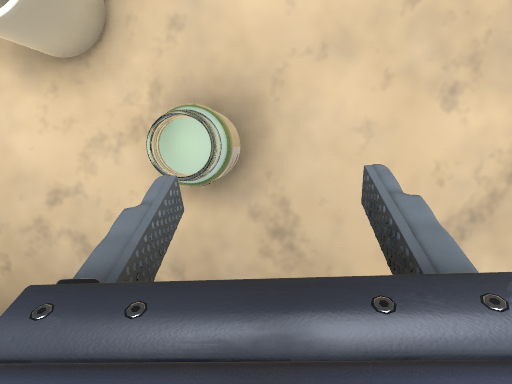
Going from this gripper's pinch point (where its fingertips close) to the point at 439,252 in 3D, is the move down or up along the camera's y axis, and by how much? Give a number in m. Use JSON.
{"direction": "down", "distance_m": 0.019}

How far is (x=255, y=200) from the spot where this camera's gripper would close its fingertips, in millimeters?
146

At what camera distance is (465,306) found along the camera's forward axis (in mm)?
66

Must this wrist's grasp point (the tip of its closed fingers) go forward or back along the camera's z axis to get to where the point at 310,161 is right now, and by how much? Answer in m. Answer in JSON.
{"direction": "forward", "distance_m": 0.138}

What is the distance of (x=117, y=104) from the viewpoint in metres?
0.305

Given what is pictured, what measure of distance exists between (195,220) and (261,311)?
253mm

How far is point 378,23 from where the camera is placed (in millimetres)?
283

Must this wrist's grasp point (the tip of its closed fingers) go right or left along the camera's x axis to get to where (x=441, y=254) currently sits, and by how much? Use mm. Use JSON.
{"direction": "right", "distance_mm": 46}

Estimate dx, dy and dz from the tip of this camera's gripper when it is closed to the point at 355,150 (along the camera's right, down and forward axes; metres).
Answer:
(0.080, -0.034, 0.134)

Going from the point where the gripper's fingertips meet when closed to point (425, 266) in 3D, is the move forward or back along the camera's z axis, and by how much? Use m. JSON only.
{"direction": "back", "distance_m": 0.069}

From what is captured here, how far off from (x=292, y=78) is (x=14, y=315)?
26.5cm

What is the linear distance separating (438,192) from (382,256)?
0.241 feet

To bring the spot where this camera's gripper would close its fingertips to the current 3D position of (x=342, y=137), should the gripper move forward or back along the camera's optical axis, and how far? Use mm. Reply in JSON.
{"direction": "forward", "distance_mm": 134}

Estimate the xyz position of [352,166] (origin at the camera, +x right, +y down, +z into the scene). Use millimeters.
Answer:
(84, -22, 300)

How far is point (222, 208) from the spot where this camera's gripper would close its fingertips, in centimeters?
15.4

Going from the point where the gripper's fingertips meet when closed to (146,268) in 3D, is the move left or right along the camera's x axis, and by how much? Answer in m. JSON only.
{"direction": "left", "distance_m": 0.045}

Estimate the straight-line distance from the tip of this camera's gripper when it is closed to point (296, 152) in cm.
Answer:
14.4

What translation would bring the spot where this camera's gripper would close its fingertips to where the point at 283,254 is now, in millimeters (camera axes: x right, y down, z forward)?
(19, 59, 151)

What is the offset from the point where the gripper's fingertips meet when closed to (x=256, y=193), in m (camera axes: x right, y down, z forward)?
(-0.006, 0.003, 0.145)

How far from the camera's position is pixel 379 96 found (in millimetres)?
291
